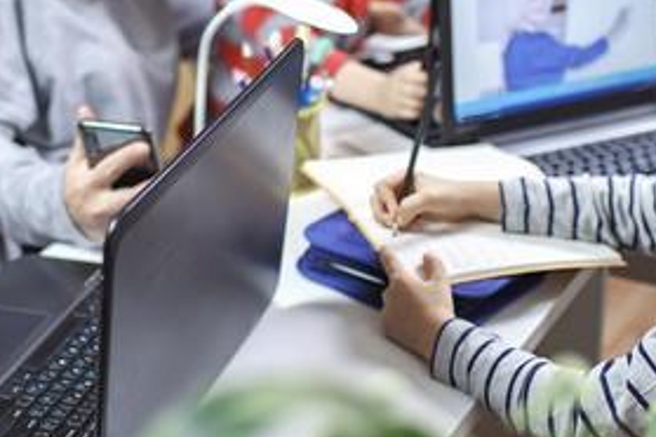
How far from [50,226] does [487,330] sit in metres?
0.50

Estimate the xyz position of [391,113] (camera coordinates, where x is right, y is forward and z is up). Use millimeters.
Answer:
(82, 1864, 136)

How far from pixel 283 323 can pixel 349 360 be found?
0.10 meters

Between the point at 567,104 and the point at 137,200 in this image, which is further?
the point at 567,104

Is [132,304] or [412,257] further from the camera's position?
[412,257]

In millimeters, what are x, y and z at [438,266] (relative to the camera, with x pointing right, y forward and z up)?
(108, 1409, -47)

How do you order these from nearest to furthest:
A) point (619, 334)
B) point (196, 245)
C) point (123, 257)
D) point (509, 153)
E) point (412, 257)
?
point (123, 257), point (196, 245), point (412, 257), point (509, 153), point (619, 334)

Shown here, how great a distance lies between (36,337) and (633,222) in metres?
0.63

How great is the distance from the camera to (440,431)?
126cm

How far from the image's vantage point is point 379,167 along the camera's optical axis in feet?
5.36

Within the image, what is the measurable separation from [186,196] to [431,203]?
516 mm

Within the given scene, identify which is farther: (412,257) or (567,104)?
(567,104)

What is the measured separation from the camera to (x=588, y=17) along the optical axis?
5.92 ft

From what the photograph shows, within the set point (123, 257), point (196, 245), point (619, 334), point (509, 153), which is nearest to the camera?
point (123, 257)

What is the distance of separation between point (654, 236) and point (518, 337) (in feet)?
0.74

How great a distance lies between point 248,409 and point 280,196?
0.94 meters

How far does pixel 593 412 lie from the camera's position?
3.98 ft

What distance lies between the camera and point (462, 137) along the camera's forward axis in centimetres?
177

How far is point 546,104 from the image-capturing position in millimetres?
1820

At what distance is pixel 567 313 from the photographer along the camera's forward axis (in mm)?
1737

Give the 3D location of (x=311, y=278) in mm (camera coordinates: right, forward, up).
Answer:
(-17, 1502, -62)

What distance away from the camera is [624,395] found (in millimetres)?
1201

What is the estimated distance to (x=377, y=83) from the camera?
1.88 meters
